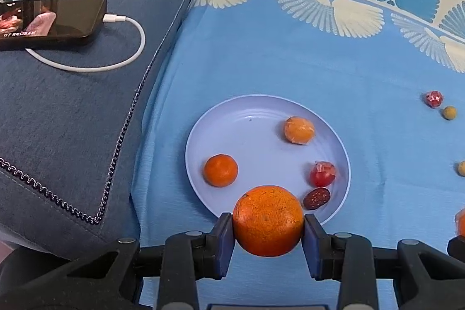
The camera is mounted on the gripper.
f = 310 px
Input: is the red fruit at <323, 173> too wide for a gripper opening of 7 cm? (yes/no)
Output: No.
Input: The blue cloth at <238, 38> is fixed in place; which horizontal direction should the phone be shifted to reach it?
Output: Right.
Input: With the red fruit at <323, 173> as the goal, is the required motion of the phone to the left or to the right in the image?
Output: Right.
Input: To reach the pale blue plate at <243, 128>, does the phone need to go left or right, judging by the image?
Output: Right.
Input: Destination is the phone. Moving the pale blue plate at <243, 128> there: closer to the camera or farther from the camera?
Output: Closer.
Input: If the phone stays put, does the blue cloth at <238, 38> need a nudge closer to the camera or farther from the camera to meet it?
Output: Closer.
Input: With respect to the camera, is the phone moved farther or closer when it's brought to the red fruit at <323, 173>?
Output: Farther.
